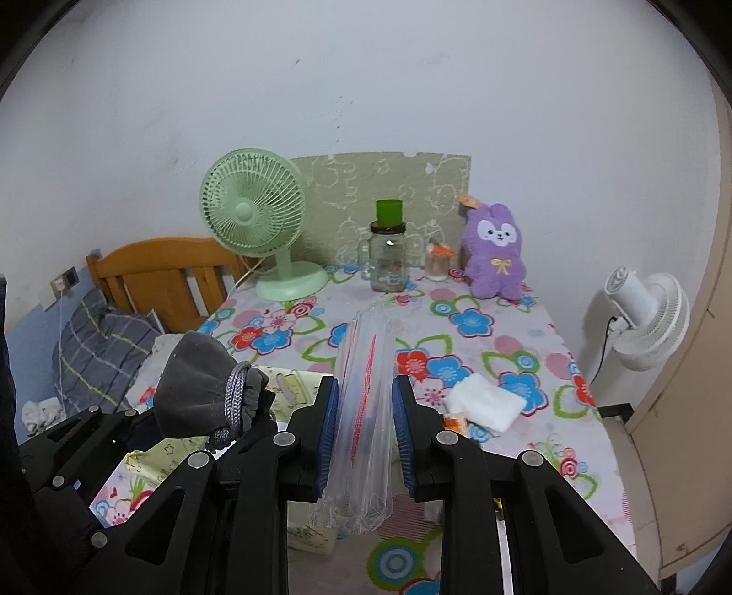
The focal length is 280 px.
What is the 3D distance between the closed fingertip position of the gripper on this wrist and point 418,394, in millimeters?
247

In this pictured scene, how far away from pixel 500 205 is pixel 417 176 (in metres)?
0.202

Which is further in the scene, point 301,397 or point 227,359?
point 301,397

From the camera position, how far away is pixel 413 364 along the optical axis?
404 mm

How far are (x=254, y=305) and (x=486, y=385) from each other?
0.475m

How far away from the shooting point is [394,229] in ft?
1.691

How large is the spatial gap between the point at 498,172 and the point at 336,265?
0.466 metres

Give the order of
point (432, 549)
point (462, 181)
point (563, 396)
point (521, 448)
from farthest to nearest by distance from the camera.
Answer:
1. point (462, 181)
2. point (563, 396)
3. point (521, 448)
4. point (432, 549)

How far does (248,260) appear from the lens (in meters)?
0.719

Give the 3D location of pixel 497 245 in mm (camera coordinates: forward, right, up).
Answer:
(519, 273, 140)

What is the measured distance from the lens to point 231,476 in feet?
0.211

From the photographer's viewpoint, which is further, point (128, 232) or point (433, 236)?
point (128, 232)

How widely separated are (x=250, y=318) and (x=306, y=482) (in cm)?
51.5

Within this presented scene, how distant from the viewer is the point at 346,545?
197mm

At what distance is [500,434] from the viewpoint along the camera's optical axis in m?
0.284

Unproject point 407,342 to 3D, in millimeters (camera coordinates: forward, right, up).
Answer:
(449, 70, -45)

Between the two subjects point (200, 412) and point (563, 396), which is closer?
point (200, 412)

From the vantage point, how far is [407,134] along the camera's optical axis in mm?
525

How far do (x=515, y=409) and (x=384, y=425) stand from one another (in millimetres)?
269

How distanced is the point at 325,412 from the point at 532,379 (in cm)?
37.6

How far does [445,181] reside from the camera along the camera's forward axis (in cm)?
57.2

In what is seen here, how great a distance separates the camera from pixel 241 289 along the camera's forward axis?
0.641 metres

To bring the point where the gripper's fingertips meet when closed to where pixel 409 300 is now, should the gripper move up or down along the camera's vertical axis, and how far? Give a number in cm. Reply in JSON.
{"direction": "up", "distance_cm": 6.2}

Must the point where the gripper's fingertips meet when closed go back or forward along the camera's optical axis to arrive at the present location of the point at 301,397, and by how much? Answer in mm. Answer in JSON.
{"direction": "forward", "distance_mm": 146}

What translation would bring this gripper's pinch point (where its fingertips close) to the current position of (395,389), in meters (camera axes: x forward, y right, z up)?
(-0.021, 0.011, 0.006)

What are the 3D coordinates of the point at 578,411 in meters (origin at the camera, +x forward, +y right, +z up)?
(0.290, 0.297, -0.136)

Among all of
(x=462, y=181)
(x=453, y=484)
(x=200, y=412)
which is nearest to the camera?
(x=453, y=484)
